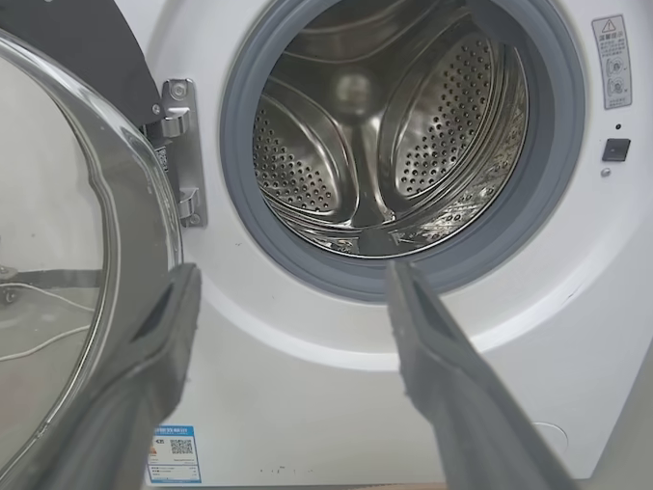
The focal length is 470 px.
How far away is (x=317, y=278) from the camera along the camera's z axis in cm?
51.5

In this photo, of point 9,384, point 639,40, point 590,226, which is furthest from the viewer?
point 590,226

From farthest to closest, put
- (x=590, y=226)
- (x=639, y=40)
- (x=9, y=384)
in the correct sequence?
(x=590, y=226) > (x=639, y=40) > (x=9, y=384)

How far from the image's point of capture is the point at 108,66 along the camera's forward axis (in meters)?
0.313

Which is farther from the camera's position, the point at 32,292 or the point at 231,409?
the point at 231,409

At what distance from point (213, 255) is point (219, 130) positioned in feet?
0.428

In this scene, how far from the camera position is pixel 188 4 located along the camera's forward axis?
1.285ft

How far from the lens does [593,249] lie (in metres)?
0.510

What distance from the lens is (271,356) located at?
1.749 ft

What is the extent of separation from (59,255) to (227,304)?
0.766 ft

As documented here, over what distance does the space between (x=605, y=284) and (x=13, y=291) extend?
0.539 metres

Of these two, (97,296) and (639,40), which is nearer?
(97,296)

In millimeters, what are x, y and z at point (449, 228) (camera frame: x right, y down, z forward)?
(139, -19, 553)

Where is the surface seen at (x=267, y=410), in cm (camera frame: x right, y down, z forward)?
(-7.3, 20.1, 57.1)

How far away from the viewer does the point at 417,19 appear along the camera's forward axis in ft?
2.404

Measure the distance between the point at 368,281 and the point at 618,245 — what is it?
0.841 ft

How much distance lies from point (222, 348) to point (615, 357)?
1.489 feet

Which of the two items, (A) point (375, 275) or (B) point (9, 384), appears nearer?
(B) point (9, 384)

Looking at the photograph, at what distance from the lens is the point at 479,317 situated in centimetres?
54.3

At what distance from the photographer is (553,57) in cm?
42.5

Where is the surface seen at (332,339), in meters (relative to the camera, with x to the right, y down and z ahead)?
(0.005, 0.109, 0.547)

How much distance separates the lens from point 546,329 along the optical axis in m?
0.535

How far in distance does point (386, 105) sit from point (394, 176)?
119 mm
